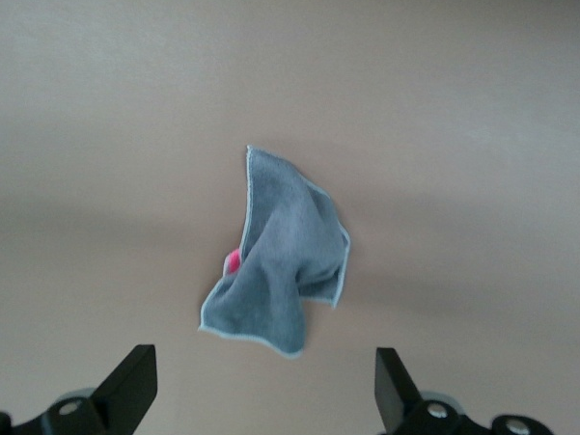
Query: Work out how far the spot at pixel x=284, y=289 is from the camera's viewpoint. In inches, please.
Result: 14.1in
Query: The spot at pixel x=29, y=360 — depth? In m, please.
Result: 0.429m
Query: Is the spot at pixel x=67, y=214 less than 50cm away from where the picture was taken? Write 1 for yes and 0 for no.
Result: 1
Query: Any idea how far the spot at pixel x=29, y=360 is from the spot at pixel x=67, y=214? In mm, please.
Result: 186mm
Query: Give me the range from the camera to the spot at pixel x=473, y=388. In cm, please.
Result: 44.1cm
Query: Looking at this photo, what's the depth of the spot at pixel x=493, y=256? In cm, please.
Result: 40.1cm
